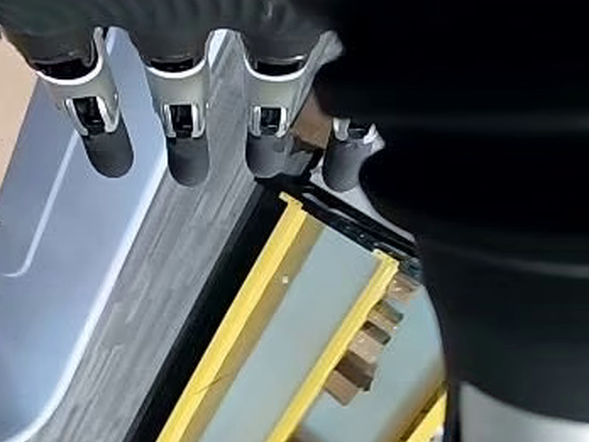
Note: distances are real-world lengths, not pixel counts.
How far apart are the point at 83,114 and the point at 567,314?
0.134 meters

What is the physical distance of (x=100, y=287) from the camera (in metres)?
0.373

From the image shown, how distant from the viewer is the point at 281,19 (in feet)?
0.329

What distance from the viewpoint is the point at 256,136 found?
17.7 cm

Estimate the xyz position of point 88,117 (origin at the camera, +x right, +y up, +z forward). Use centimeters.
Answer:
(-5.9, 3.0, 15.1)

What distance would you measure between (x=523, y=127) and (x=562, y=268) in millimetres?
13

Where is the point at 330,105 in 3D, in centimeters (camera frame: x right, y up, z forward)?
(0.4, 1.4, 7.0)

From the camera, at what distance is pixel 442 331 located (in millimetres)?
67

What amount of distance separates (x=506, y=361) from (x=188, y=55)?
0.101 metres

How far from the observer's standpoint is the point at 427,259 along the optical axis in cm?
6.5

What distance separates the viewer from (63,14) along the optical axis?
96mm

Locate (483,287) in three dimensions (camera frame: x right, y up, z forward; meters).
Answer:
(0.019, -0.007, 0.058)

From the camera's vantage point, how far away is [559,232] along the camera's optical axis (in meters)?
0.051

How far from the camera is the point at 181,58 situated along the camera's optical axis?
12.9cm

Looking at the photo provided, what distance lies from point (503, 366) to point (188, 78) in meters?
0.111

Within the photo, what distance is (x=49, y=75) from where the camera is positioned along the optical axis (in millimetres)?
131

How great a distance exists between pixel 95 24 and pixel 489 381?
9.0 centimetres
